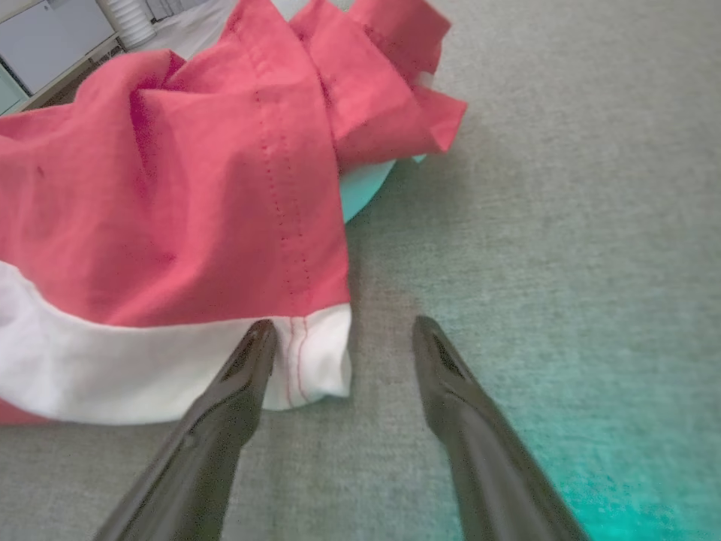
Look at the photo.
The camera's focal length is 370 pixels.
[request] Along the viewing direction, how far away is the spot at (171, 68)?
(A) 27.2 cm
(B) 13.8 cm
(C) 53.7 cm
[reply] B
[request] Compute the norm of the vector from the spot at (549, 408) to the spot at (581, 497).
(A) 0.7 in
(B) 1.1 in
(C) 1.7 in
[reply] A
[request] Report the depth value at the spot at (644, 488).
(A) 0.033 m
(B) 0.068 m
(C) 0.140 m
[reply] B
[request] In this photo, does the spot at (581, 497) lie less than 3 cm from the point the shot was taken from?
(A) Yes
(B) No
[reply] B
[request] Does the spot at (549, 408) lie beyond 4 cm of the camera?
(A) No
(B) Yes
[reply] B
